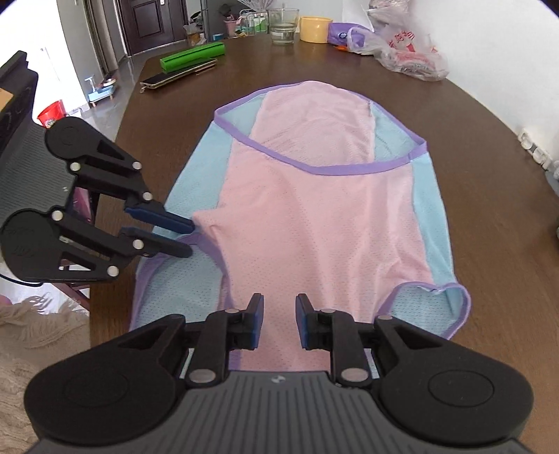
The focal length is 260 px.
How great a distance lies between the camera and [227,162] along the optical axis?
273 mm

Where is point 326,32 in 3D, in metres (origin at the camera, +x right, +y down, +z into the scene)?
(0.131, -0.571, 0.553)

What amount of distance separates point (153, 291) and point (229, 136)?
0.674 ft

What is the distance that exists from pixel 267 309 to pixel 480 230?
0.242 meters

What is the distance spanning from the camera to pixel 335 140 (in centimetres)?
29.4

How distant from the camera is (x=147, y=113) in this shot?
361 mm

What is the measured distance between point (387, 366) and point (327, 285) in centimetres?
13.0

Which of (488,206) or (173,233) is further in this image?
(488,206)

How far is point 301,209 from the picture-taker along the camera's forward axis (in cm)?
23.6

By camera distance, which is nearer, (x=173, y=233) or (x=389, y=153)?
(x=173, y=233)

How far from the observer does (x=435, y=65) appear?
430 mm

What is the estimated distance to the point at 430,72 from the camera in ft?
1.449

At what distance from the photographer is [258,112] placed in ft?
1.100

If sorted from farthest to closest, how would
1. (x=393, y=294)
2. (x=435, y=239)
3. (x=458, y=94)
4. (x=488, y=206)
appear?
1. (x=458, y=94)
2. (x=488, y=206)
3. (x=435, y=239)
4. (x=393, y=294)

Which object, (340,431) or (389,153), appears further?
(389,153)

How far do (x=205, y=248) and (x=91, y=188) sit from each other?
0.351ft

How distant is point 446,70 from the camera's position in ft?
1.456

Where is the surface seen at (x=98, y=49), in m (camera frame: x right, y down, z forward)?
(-2.363, -2.445, 2.084)

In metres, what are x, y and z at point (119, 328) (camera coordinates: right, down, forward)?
(-0.131, 0.075, 0.175)

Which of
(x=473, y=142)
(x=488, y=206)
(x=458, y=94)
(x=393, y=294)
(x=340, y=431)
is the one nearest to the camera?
(x=340, y=431)

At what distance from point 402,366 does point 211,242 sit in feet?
0.607

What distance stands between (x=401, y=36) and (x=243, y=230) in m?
0.716

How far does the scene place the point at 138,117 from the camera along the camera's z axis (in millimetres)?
357
